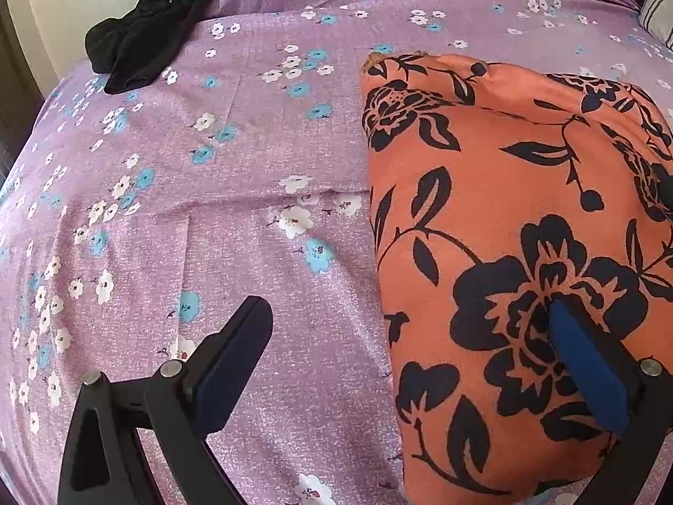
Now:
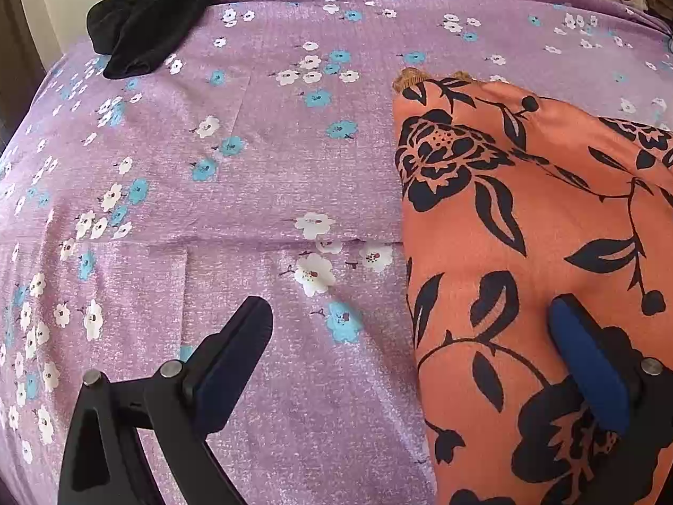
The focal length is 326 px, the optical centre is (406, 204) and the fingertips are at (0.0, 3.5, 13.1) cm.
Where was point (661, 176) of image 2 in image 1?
[604, 116]
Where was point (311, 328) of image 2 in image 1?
[292, 263]
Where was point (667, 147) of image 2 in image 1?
[615, 99]
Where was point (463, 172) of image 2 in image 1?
[411, 114]
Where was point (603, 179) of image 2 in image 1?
[543, 115]
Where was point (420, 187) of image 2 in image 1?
[379, 134]
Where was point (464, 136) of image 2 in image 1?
[414, 93]
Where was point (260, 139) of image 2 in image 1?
[250, 126]
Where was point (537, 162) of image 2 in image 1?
[480, 108]
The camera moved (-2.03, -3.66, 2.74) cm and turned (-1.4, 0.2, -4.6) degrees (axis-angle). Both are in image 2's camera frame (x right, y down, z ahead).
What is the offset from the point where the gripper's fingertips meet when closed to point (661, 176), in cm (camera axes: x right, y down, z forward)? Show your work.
Match in image 1: (604, 116)
Lens distortion: too large to triangulate
Depth by eye ≈ 16.1 cm
Right of the camera ≈ 16.2 cm
Down from the camera ≈ -1.8 cm
From the fingertips = (right, down, depth) - fingertips = (16.2, -1.8, 16.1) - (0.0, 3.5, 13.1) = (16.2, -5.3, 3.0) cm
If I closed now, would that point be between the fingertips? no
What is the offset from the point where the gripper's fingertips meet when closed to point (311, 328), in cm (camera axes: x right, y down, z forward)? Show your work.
Match in image 1: (292, 263)
Lens distortion: too large to triangulate
Depth by eye ≈ 14.6 cm
Right of the camera ≈ -4.6 cm
Down from the camera ≈ 6.0 cm
From the fingertips = (right, down, depth) - fingertips = (-4.6, 6.0, 14.6) - (0.0, 3.5, 13.1) = (-4.6, 2.5, 1.5) cm
If I closed now, would that point be between the fingertips? no
